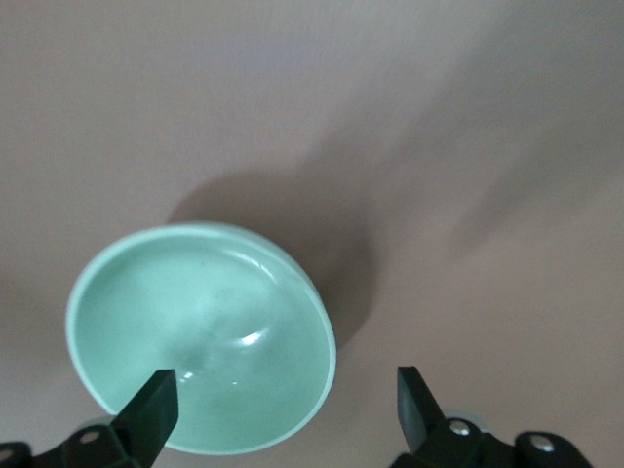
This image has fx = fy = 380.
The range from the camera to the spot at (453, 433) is 0.102 m.
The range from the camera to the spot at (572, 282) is 0.222 m.
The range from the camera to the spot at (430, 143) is 0.199 m.
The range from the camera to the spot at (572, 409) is 0.254 m.
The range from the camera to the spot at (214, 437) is 0.209 m.
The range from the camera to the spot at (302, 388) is 0.209 m.
